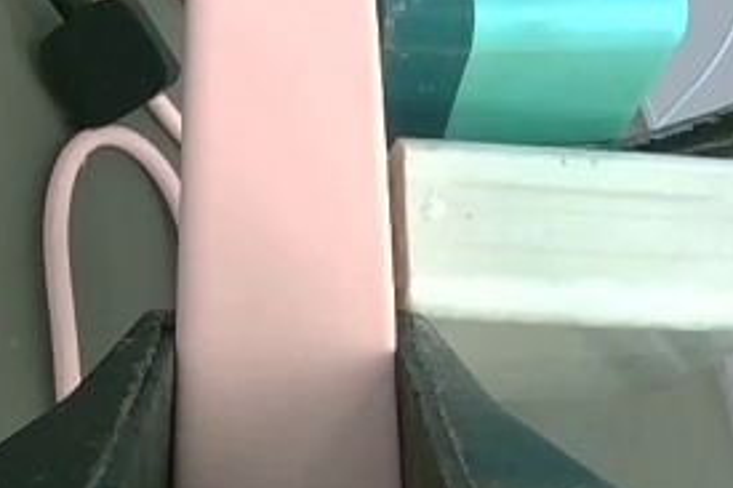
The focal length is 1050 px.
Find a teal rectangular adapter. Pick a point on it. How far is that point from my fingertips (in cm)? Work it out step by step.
Where the fingertips would meet: at (286, 338), depth: about 14.9 cm
Teal rectangular adapter: at (529, 9), depth: about 14.7 cm
Ahead = object depth - fingertip depth = 14.7 - 14.9 = -0.2 cm
Right of the fingertips: about 3.4 cm
Down from the fingertips: about -4.7 cm
Straight-line distance = sqrt(ahead^2 + right^2 + down^2) = sqrt((-0.2)^2 + 3.4^2 + (-4.7)^2) = 5.8 cm
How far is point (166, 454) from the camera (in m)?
0.122
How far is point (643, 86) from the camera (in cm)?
15.7
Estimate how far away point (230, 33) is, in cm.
14.0
